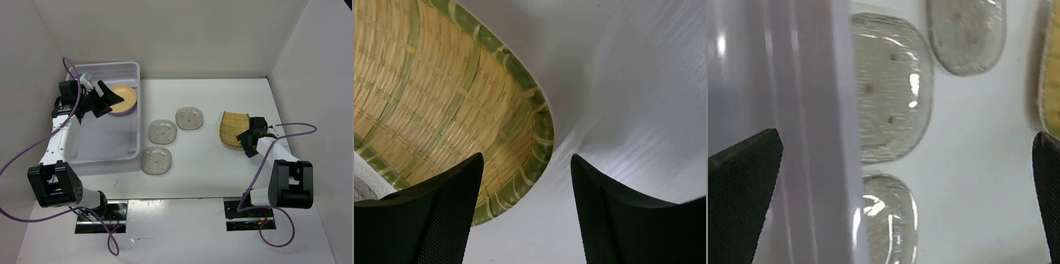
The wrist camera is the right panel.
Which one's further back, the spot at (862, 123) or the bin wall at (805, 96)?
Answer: the spot at (862, 123)
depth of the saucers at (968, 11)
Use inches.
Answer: about 20.4 in
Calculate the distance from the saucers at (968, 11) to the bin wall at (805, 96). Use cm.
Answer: about 29.2 cm
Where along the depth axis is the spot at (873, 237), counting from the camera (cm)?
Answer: about 46.1 cm
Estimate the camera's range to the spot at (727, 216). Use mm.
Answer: about 114 mm
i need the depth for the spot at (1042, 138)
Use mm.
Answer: about 134 mm
